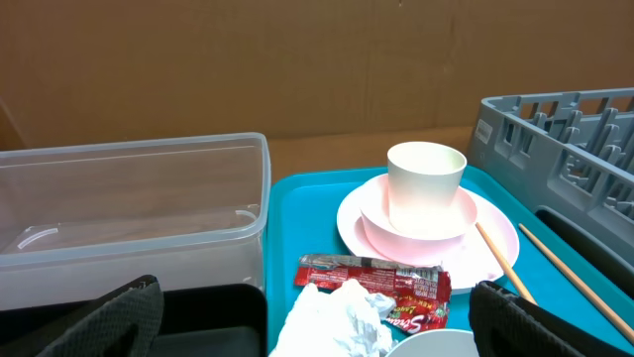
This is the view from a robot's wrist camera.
[request] Check the photo: how much farther is the spot at 52,79 than the cup at 425,185? (Unit: centimeters) Roughly is fine.
[reply] 23
[request] Of the spot at 401,214 and the tissue at 336,317, which has the smaller depth?
[reply] tissue at 336,317
[request] I want to know how far the tissue at 336,317 is from the wrapper at 375,276. (Unit: centimeters) Roughly is fine.
[reply] 6
[request] Find the distance between the wrapper at 375,276 and the camera. (Unit: centimeters) Roughly is fine.
[reply] 27
[request] How far back from the lens is the spot at 460,159? (Unit: centimeters) Roughly is fine.
[reply] 32
[request] Need depth of the spot at 285,156 from the camera. (Unit: centimeters) Roughly is fine.
[reply] 55
[request] Estimate the camera's range to the spot at 566,100. (Unit: centimeters) Roughly is fine.
[reply] 48
[request] Depth reading at the spot at 42,162? (Unit: centimeters) Roughly is fine.
[reply] 36
